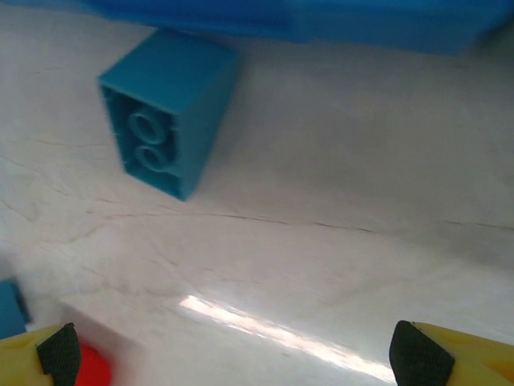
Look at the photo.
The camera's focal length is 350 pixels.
Query: Imagine someone sliding the blue bin seen at (x=303, y=22) over to the teal lego brick seen at (x=167, y=123). Right or left, in the image?
Result: left
Query: Would a 1 in advance along the gripper axis leave the fingertips short of the level of the teal lego brick seen at (x=167, y=123)? Answer yes or no.
Result: Yes
Query: Considering only down and up in the image, which one backs the gripper off from the teal lego brick seen at (x=167, y=123)?
Result: down
Query: Hey, in this wrist-cam shot, is the teal lego brick seen at (x=167, y=123) down or up from the blue bin seen at (x=303, y=22)?
Result: down
